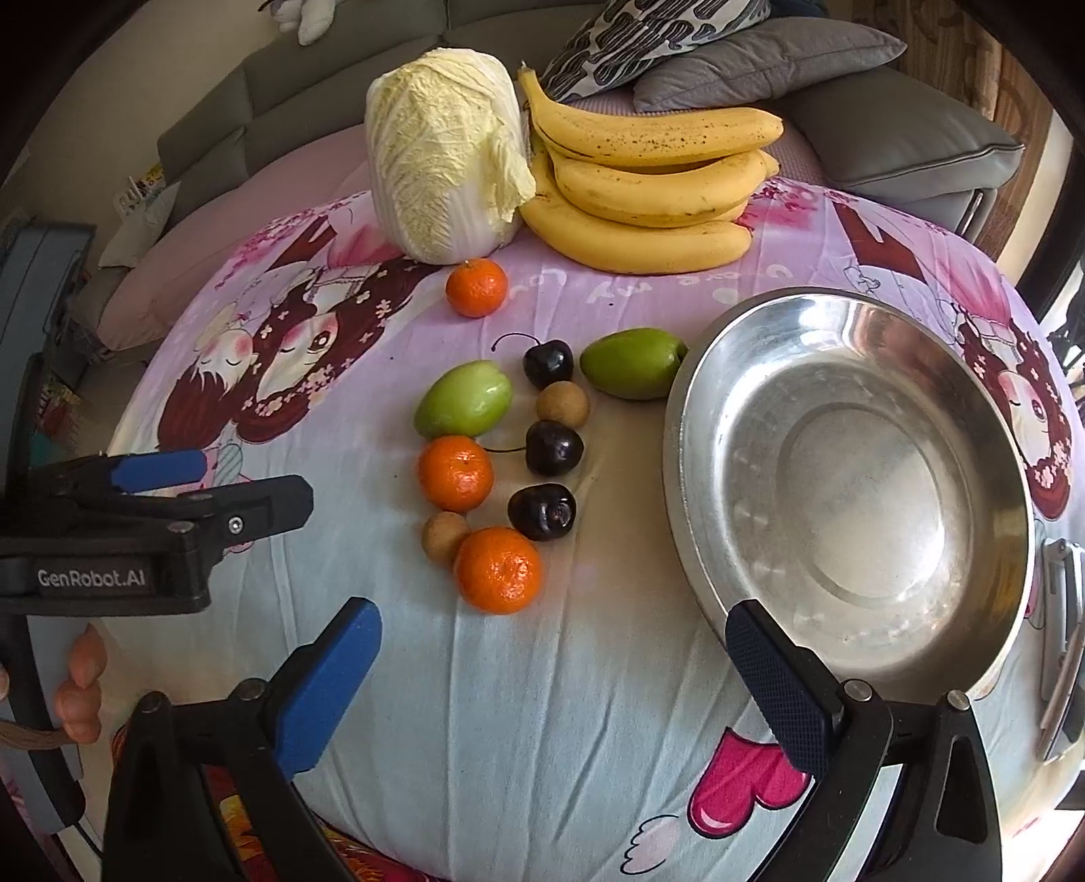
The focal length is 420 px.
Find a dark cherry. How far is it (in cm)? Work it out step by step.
Location: (544, 509)
Edges: (509, 518), (576, 507)
Apparent size = sqrt((576 - 509)^2 + (518 - 507)^2) = 68 px
Actual size ≈ 3.0 cm
Depth = focal length * actual size / apparent size = 420 * 3.0 / 68 = 18.5 cm
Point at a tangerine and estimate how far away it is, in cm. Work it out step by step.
Location: (499, 564)
Edges: (454, 570), (542, 570)
Apparent size = 542 - 454 = 88 px
Actual size ≈ 3.7 cm
Depth = focal length * actual size / apparent size = 420 * 3.7 / 88 = 17.7 cm
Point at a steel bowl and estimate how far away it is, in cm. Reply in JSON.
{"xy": [845, 479], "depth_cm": 18.0}
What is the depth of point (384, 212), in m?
0.237
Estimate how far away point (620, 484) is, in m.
0.199
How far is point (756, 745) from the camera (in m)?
0.135
